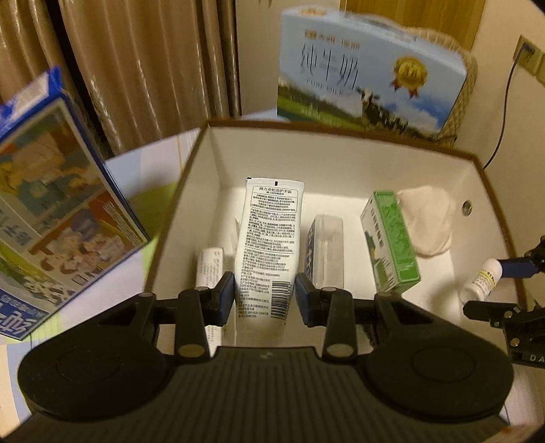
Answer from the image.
What's the depth of the surface at (113, 114) in this frame? [millimeters] A rough figure will do. Around 1083 millimetres
The surface at (321, 180): less than 200 millimetres from camera? Return a boolean. False
How far away from the viewer does the surface at (389, 269) sit? [millimeters] A rough figure will do. Around 237 millimetres
